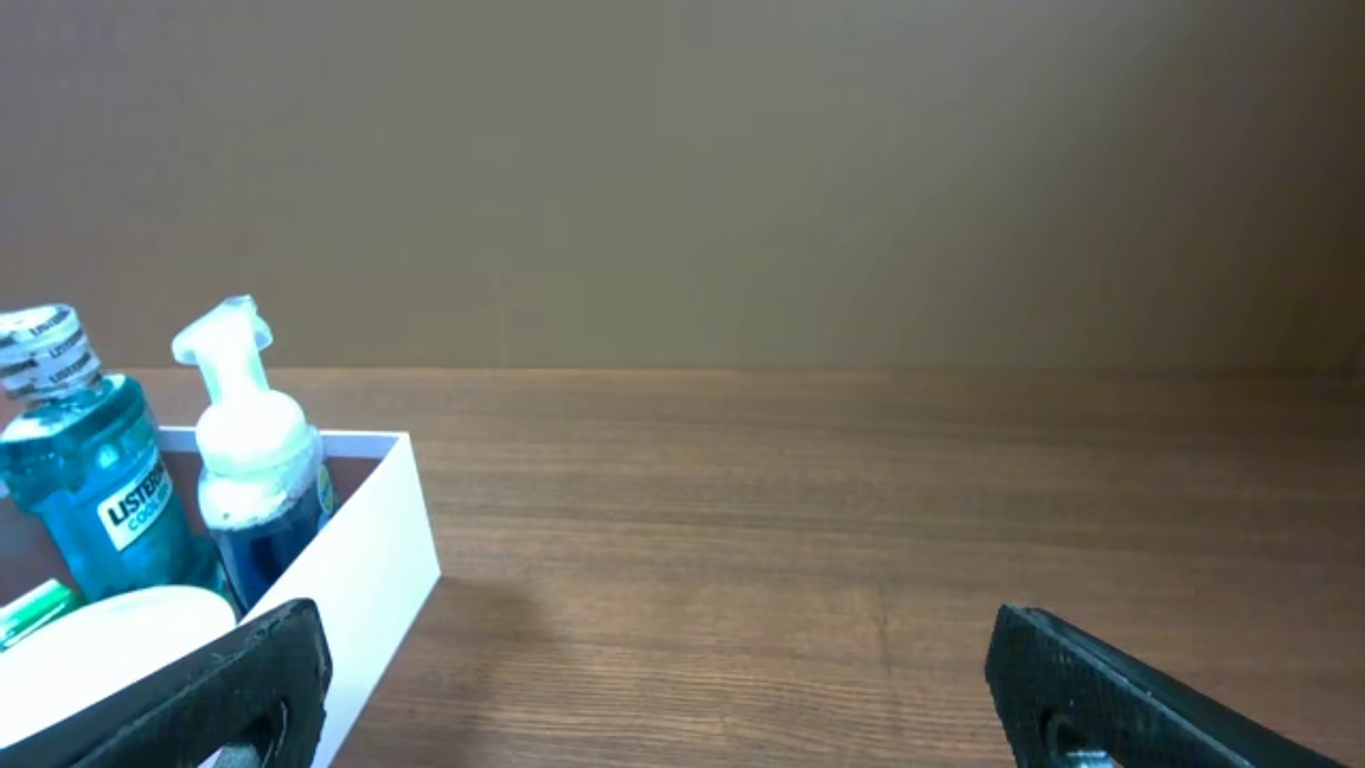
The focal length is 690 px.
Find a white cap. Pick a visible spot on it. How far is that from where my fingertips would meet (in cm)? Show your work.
Where the fingertips would meet: pixel (674, 635), depth ≈ 9.5 cm
White cap: pixel (252, 436), depth ≈ 29.3 cm
Forward = object depth − fingertip depth = 29.3 − 9.5 = 19.8 cm
Right of the fingertips ≈ -18.0 cm
Down from the fingertips ≈ -1.2 cm
Straight-line distance = √(forward² + right² + down²) = √(19.8² + (-18.0)² + (-1.2)²) = 26.8 cm
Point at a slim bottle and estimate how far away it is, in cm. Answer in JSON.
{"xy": [82, 470], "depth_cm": 28.8}
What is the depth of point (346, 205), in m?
0.597
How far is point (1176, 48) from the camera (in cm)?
49.8
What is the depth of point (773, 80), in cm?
52.8
